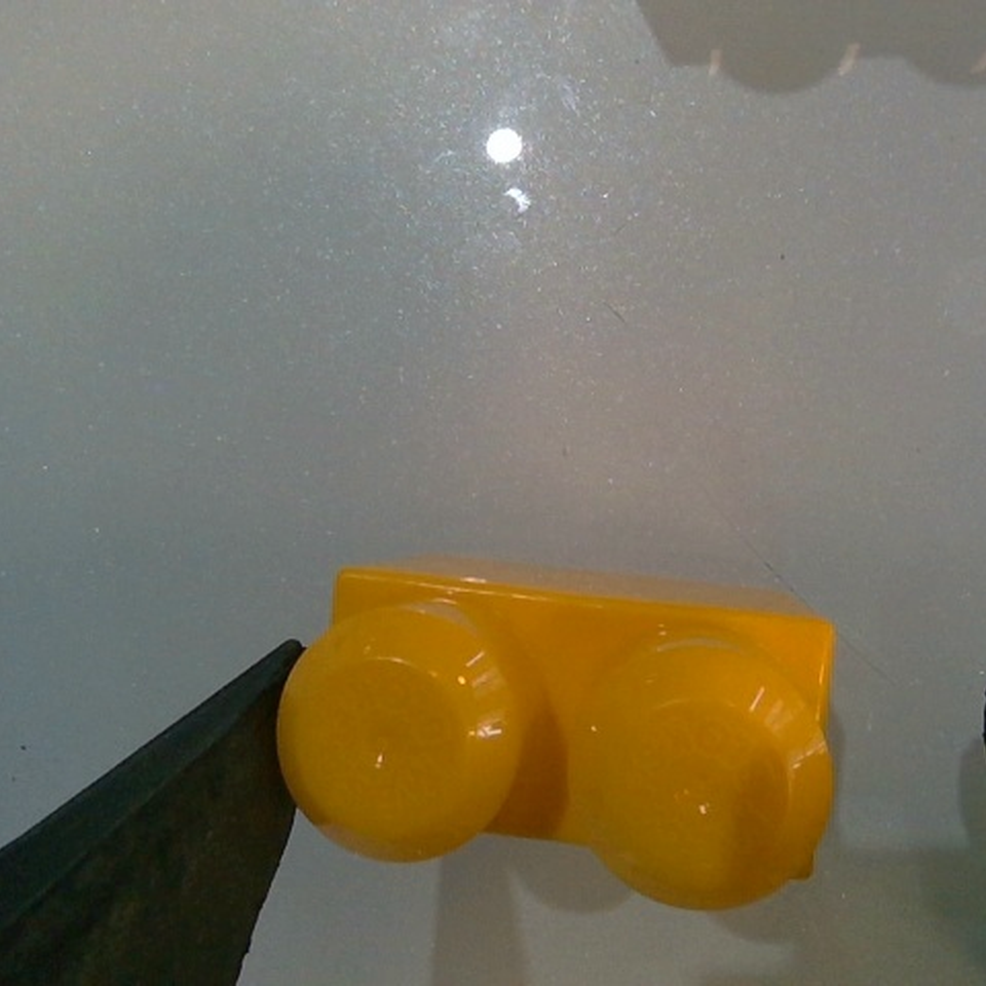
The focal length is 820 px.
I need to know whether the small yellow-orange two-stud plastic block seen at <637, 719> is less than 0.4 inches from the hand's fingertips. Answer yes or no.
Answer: no
